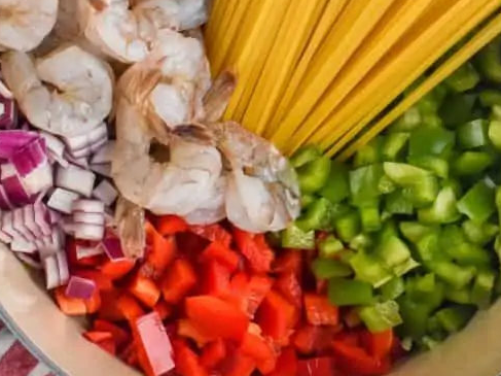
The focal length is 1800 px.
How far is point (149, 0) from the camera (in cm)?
70.5
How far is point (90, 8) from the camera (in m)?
0.695
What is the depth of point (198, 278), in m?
0.723
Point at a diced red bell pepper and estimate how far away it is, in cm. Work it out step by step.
Position in the image: (216, 316)
Endpoints: (185, 302), (245, 331)
Apparent size = √((245 − 185)² + (331 − 302)²) = 67 px
Actual size ≈ 2.6 cm
Depth = focal length × actual size ÷ apparent size = 1800 × 2.6 ÷ 67 = 69.9 cm
